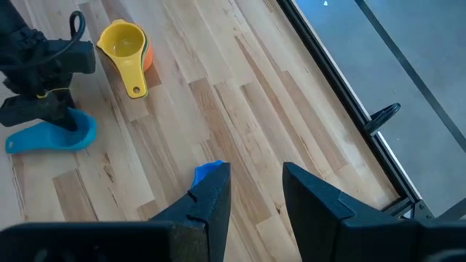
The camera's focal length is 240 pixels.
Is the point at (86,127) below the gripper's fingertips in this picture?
No.
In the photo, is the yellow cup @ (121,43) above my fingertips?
Yes.
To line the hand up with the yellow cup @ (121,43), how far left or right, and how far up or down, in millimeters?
Go 222 mm left and 57 mm up.
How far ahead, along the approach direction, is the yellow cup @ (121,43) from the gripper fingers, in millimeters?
About 362 mm along the axis.
